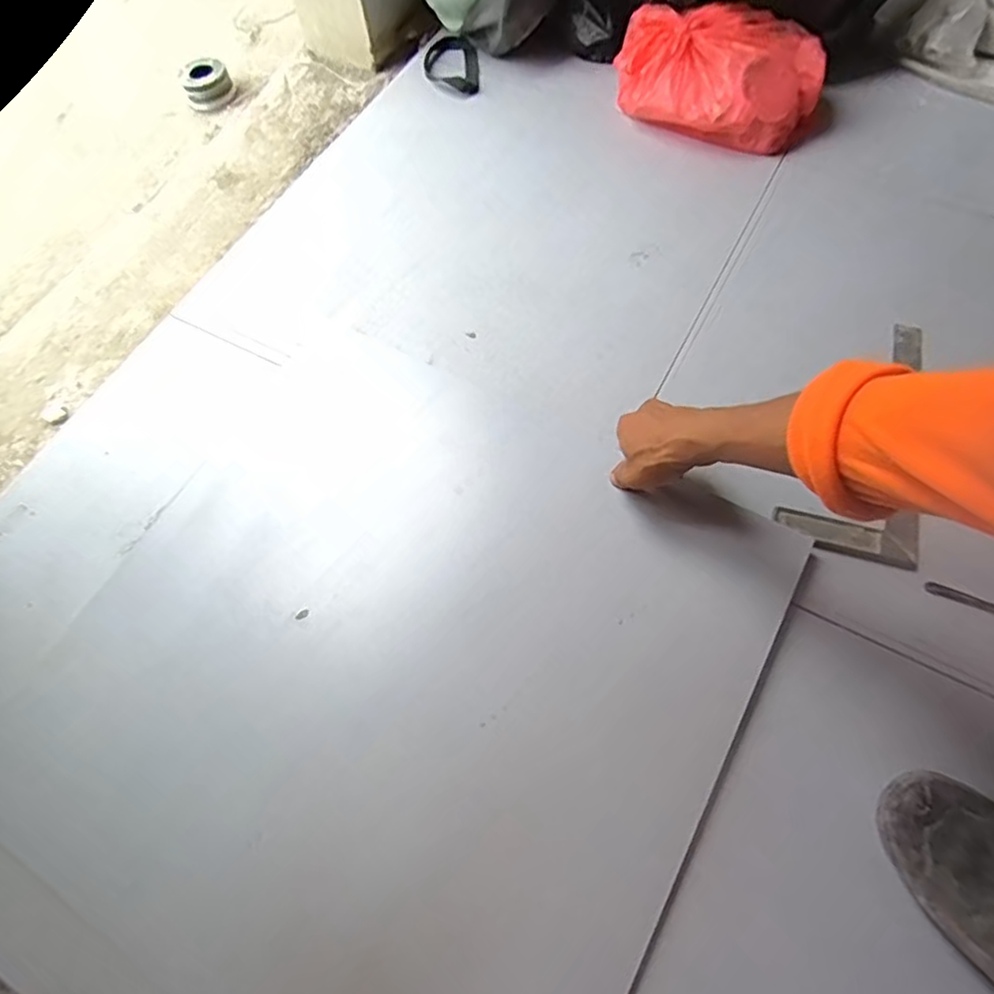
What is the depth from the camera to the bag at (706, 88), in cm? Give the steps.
Edge pixels: (613, 63), (827, 63)
Physical span parallel to the image plane ≈ 29.8 cm
Span in the image = 827 - 613 = 214 px
Focal length ≈ 630 px
Distance = focal length × physical span / span in the image = 630 × 29.8 / 214 = 87.7 cm
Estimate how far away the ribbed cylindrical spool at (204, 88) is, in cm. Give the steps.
Edge pixels: (195, 59), (220, 109)
Physical span parallel to the image plane ≈ 9.8 cm
Span in the image = √((220 - 195)² + (109 - 59)²) = 56 px
Distance = focal length × physical span / span in the image = 630 × 9.8 / 56 = 110.2 cm
